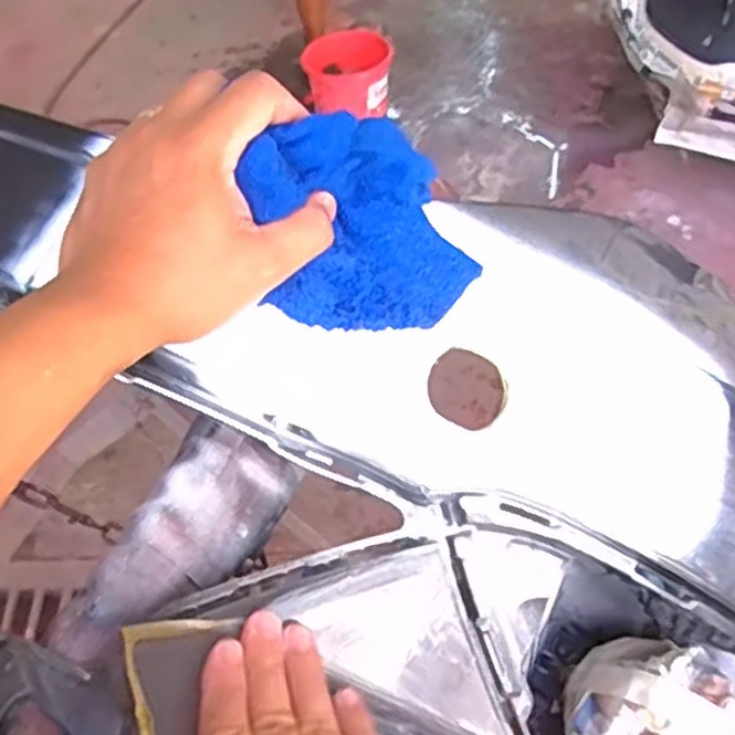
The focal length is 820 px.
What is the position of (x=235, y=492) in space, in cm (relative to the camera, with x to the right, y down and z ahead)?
(-6.8, 6.4, 41.8)

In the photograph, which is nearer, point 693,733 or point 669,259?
point 693,733

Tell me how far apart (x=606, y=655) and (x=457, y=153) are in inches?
81.04

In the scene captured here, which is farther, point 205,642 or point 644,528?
point 644,528

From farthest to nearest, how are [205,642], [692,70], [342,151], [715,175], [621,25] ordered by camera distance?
[715,175] → [621,25] → [692,70] → [342,151] → [205,642]

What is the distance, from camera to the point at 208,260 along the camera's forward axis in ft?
1.164

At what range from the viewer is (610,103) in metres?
2.515

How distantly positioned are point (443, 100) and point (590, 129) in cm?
48.1

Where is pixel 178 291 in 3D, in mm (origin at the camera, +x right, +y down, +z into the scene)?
(-82, -33, 354)

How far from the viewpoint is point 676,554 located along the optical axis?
1.532 ft

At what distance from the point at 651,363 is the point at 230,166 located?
0.271m

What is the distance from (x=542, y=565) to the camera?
455 mm

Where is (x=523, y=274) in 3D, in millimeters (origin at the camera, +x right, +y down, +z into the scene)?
(89, -53, 472)

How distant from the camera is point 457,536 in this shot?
1.423ft

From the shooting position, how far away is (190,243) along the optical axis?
0.353m

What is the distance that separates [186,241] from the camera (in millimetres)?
353

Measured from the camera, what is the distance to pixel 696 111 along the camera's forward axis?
66.23 inches

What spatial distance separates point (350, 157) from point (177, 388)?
0.147 meters

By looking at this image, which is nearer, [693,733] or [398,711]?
[398,711]

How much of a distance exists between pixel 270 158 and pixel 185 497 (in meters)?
0.169

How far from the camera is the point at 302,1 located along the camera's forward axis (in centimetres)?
250.2

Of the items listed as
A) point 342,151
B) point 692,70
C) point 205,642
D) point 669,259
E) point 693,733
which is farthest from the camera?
point 692,70

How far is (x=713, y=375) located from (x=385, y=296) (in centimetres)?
21.5
